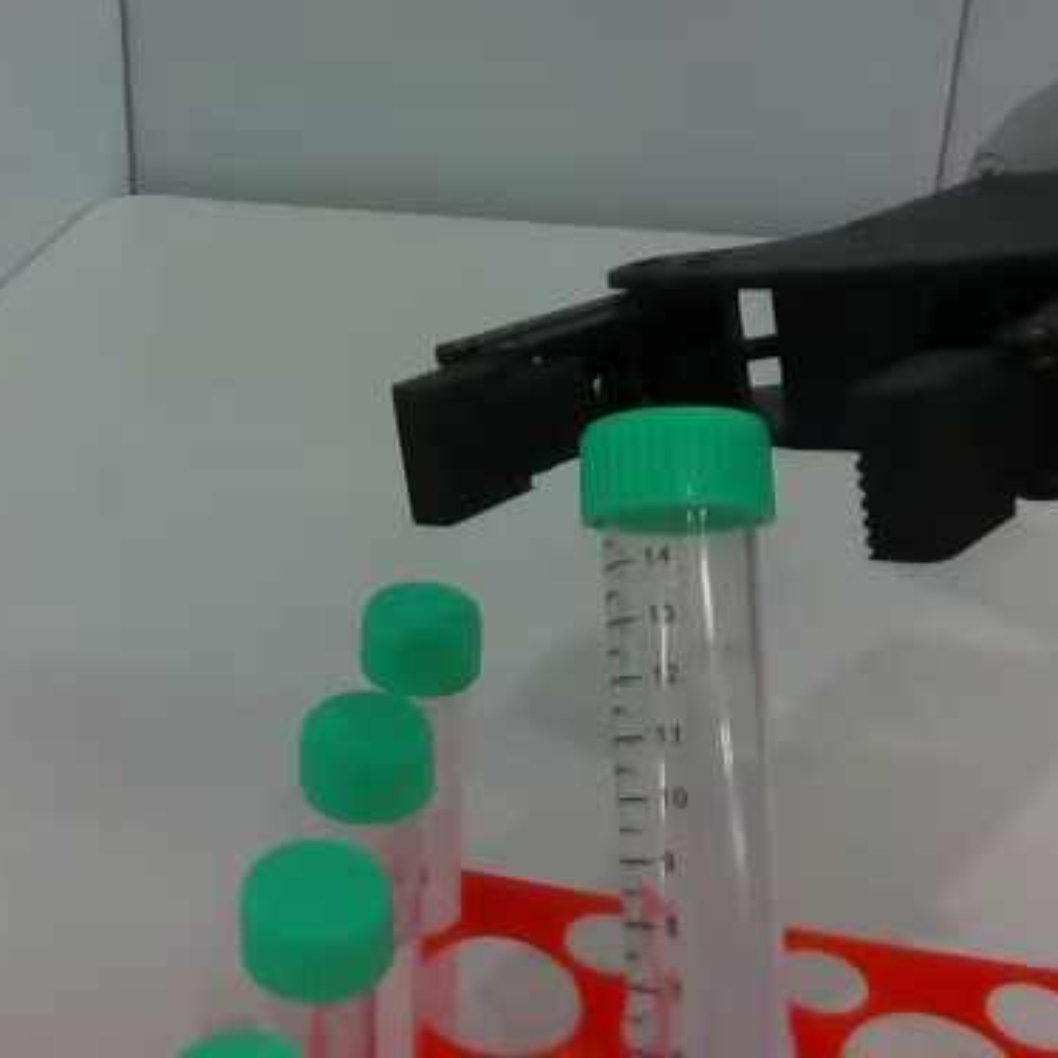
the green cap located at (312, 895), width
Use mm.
20mm

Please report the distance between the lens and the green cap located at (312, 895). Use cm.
23.0cm

